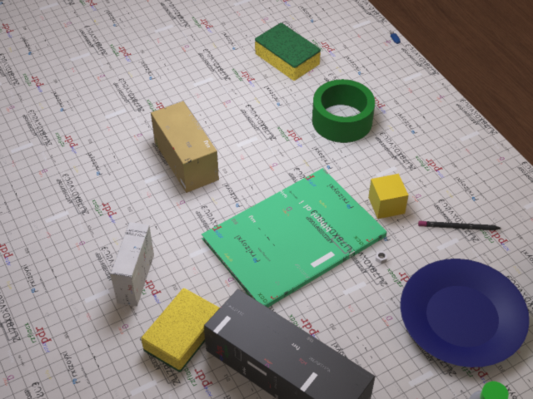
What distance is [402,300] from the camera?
122.4 cm

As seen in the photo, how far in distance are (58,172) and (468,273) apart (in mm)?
653

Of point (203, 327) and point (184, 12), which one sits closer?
point (203, 327)

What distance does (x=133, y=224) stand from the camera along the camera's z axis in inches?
48.76

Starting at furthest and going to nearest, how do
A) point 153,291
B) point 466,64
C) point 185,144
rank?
point 466,64, point 185,144, point 153,291

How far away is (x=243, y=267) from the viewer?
126.7 cm

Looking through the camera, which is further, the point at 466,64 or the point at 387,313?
the point at 466,64

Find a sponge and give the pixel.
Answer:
[179,330]

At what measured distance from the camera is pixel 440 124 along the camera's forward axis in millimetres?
1469

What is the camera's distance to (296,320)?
1224mm

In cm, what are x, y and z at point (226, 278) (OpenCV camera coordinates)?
(-5.7, 11.4, 126.9)

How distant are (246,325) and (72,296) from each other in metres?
0.27

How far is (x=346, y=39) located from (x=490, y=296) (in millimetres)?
589

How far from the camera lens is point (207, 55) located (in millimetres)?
1578

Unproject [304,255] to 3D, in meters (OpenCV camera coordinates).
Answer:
(0.055, 0.082, 1.280)

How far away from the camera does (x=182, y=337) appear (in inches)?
45.94

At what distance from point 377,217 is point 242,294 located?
278mm

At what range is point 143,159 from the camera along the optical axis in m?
1.42
